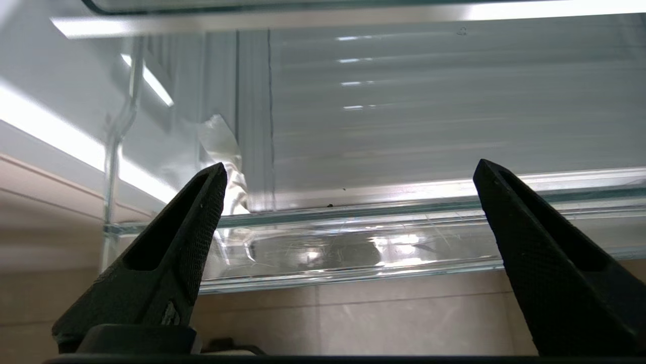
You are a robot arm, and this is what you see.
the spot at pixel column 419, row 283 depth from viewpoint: 1059 millimetres.
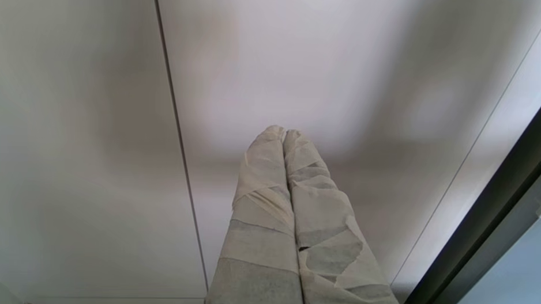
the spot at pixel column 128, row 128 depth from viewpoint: 544 millimetres.
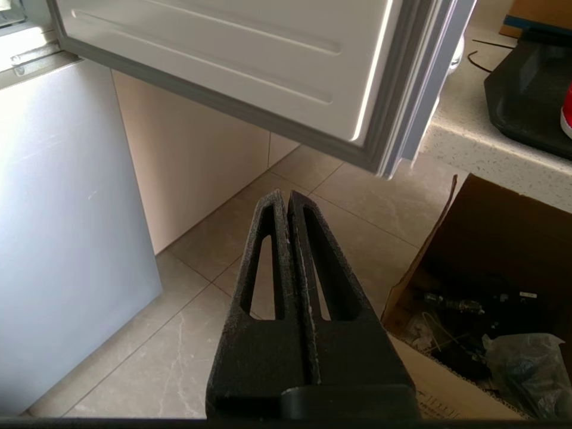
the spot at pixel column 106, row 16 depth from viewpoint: 556 millimetres.
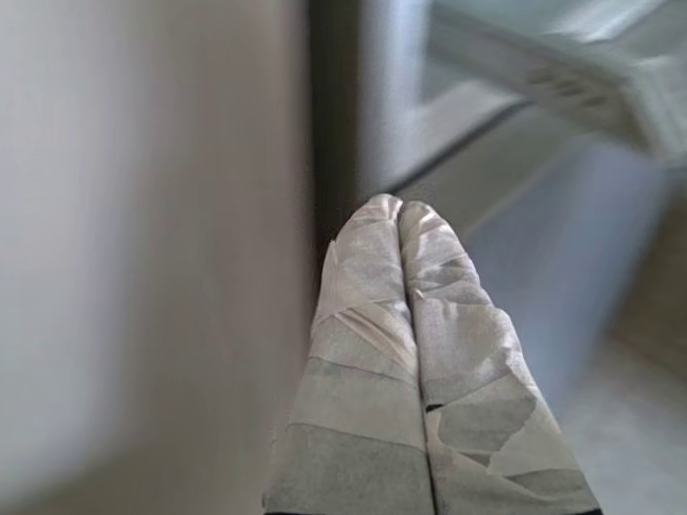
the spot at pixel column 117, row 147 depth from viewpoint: 269 millimetres.
